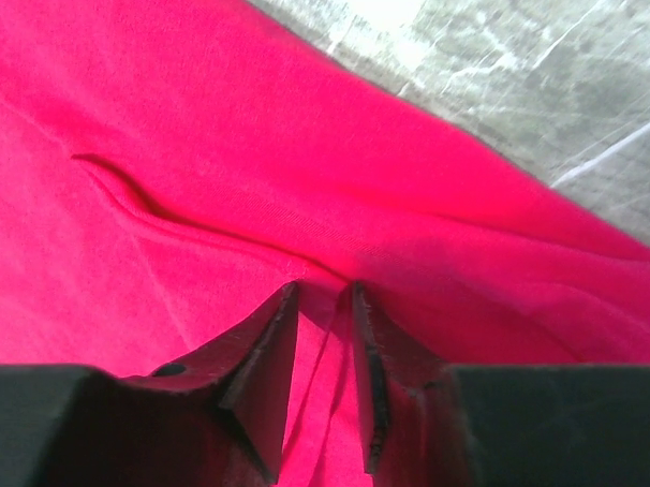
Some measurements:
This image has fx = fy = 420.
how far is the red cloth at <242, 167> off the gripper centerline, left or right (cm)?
2.7 cm left

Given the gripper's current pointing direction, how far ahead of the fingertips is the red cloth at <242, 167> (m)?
about 0.028 m

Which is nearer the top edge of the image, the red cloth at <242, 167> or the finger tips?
the red cloth at <242, 167>

